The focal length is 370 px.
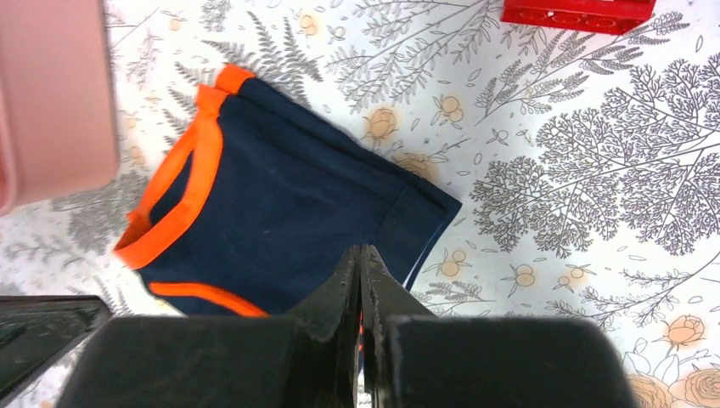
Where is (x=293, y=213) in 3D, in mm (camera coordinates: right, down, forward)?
(-48, 4, 253)

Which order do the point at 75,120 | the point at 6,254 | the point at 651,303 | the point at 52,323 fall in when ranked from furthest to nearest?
the point at 6,254 → the point at 75,120 → the point at 651,303 → the point at 52,323

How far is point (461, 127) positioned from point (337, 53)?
0.094 meters

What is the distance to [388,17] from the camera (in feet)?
0.741

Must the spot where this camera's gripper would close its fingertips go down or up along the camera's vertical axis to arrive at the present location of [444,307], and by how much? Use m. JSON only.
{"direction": "down", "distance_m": 0.051}

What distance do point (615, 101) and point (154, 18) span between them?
31.5 centimetres

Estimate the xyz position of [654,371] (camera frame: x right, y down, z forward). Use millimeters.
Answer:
(180, 101, 225)

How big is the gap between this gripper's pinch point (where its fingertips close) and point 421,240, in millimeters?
94

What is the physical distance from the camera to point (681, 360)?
0.220 meters

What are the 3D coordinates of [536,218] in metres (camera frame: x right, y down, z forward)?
(0.107, 0.007, 0.226)

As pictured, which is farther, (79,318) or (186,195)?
(186,195)

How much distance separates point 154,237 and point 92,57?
143 millimetres

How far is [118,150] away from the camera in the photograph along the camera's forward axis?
1.014ft

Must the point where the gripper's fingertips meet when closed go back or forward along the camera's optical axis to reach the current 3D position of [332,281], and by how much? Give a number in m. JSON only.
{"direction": "back", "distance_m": 0.048}

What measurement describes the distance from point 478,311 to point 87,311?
0.773ft

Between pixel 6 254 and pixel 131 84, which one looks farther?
pixel 6 254

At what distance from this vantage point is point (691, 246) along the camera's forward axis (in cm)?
20.6

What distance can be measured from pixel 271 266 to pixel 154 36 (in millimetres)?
196

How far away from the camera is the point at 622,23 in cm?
18.1

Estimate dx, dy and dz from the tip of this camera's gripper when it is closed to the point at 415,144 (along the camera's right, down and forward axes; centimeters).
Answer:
(3.4, -6.0, 8.8)

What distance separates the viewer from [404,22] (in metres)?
0.224

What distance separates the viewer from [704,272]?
0.679 ft

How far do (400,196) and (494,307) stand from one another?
0.098m

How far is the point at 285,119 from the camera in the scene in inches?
9.84

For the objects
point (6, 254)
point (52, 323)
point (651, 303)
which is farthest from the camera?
point (6, 254)

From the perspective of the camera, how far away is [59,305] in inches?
7.56

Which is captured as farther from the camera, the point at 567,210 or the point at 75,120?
the point at 75,120
